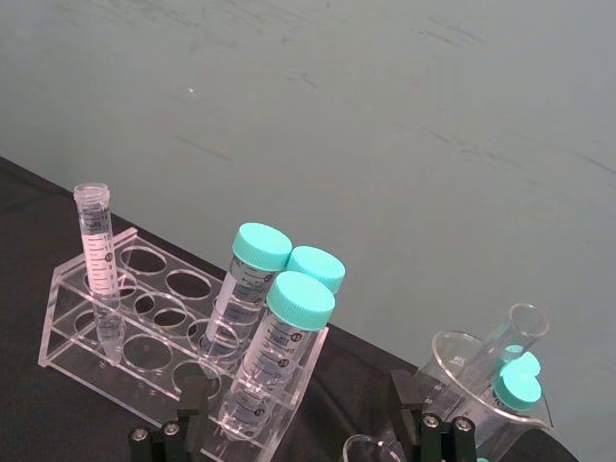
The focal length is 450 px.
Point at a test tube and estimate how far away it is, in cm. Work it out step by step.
Pixel: (90, 196)
Endpoints: (88, 275), (116, 272)
Size in the image = √((116 − 88)² + (275 − 272)²) = 28 px
Real size ≈ 1.6 cm
Distance from the camera = focal length × real size / size in the image = 450 × 1.6 / 28 = 25.7 cm
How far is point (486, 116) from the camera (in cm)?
63.2
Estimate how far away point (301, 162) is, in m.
0.749
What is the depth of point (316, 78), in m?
0.693
